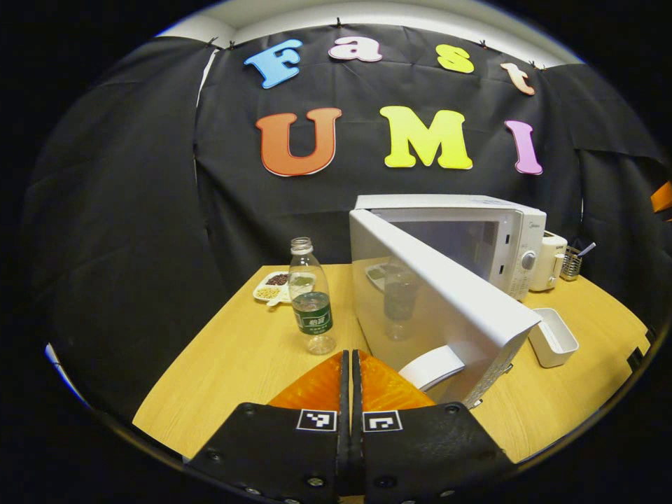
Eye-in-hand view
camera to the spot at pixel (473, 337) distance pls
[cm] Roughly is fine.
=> 9 centimeters from the camera.
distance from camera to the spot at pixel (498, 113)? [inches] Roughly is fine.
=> Looks like 22 inches.
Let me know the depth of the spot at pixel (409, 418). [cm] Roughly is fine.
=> I'd estimate 6 centimeters.
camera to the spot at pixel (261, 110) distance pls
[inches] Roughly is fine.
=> About 25 inches.
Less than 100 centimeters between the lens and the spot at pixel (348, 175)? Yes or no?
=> yes
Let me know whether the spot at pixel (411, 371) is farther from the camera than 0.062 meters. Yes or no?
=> yes
